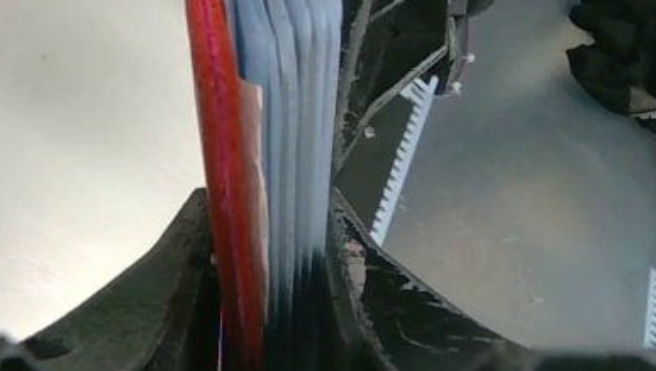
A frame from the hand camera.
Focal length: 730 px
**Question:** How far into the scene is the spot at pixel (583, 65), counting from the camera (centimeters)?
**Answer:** 85.7 cm

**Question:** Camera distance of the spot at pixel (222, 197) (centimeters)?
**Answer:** 9.7 cm

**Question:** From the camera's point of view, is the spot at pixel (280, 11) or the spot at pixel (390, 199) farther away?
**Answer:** the spot at pixel (390, 199)

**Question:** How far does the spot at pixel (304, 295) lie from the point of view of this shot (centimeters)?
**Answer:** 11.0 cm

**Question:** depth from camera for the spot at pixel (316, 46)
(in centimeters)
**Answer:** 9.6 cm

